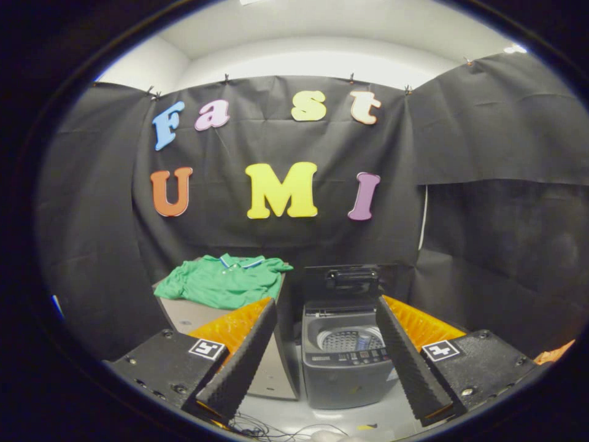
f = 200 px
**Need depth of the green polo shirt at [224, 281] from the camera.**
Roughly 48.9 centimetres.

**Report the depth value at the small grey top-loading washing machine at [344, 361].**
The small grey top-loading washing machine at [344, 361] sits about 41.6 centimetres away.

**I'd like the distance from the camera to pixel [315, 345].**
About 51.4 centimetres from the camera.

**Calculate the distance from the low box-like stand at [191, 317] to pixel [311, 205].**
It comes to 78.4 centimetres.

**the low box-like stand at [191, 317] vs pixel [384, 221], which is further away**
The more distant is pixel [384, 221].

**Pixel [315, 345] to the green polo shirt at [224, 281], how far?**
Looks like 37.0 centimetres.

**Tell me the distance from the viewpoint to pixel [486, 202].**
About 49.4 centimetres.

